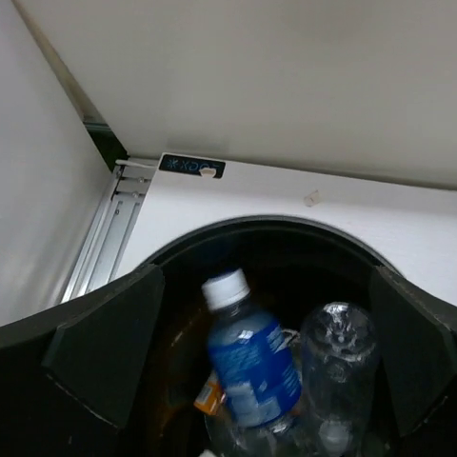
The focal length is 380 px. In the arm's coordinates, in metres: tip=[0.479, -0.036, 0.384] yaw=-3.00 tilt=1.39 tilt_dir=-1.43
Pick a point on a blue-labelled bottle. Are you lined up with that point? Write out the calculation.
Blue-labelled bottle: at (249, 352)
Going straight down, the gripper lands at: (269, 344)
Error right in the image ≈ -0.013 m
Error up in the image ≈ -0.006 m
Image right, in the arm's axes = (cos(yaw), sin(yaw)) = (cos(-3.00), sin(-3.00)) = (-0.990, -0.141)
Image up, in the arm's axes = (-sin(yaw), cos(yaw)) = (0.141, -0.990)
Move = error right × image right + error up × image up = -0.013 × (-0.990, -0.141) + (-0.006) × (0.141, -0.990) = (0.012, 0.008) m
New position = tip + move = (0.479, -0.036) + (0.012, 0.008) = (0.491, -0.028) m
Length of the move = √(0.012² + 0.008²) = 0.014 m
Lined up (within 0.02 m)? 0.014 < 0.02, so yes
